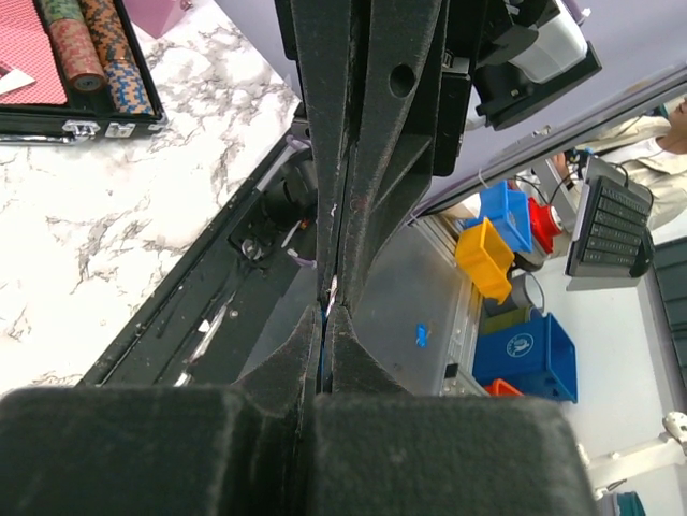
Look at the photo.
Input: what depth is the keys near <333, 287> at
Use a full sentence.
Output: The range from the camera to the keys near <333, 287> is 145 mm.
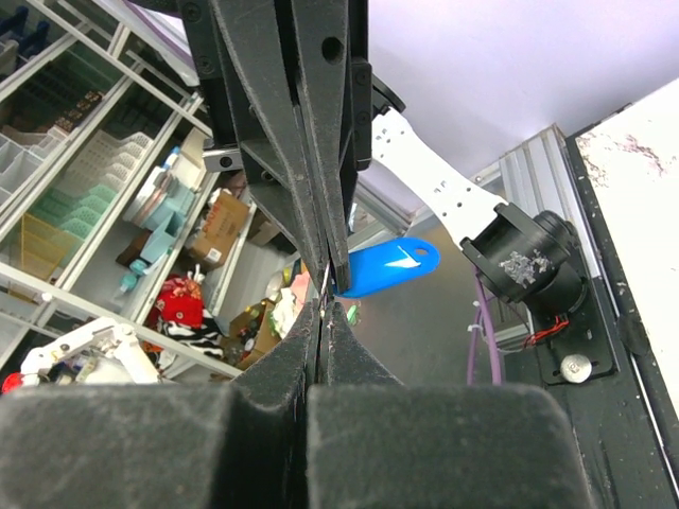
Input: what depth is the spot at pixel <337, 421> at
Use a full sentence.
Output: The range from the camera to the spot at pixel <337, 421> is 32 mm.
